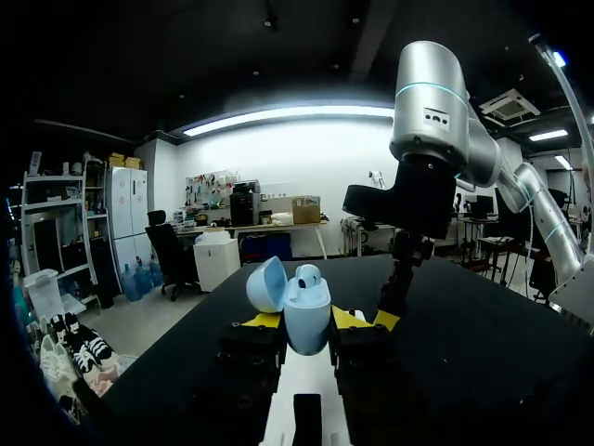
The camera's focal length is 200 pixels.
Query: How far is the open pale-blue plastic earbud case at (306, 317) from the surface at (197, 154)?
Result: 4.02 m
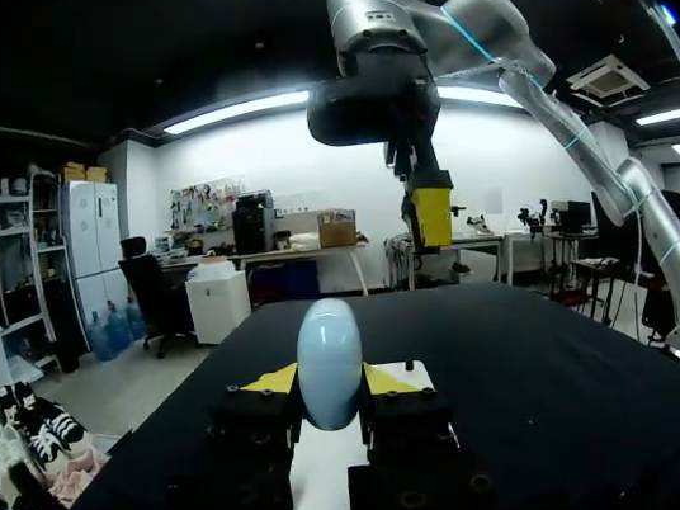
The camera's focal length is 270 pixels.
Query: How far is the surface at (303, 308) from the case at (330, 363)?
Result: 0.56 m
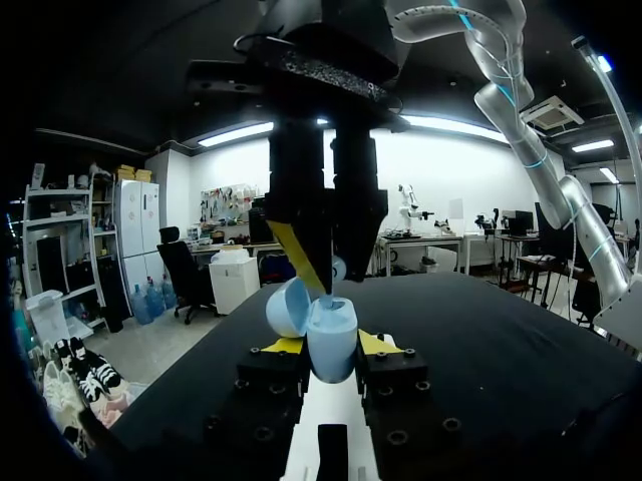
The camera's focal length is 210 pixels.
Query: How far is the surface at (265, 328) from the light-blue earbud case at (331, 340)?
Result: 0.33 m
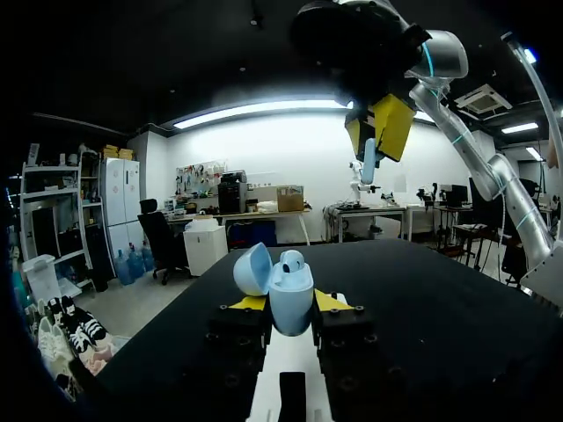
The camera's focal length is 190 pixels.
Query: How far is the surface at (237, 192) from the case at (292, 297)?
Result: 2.74 m
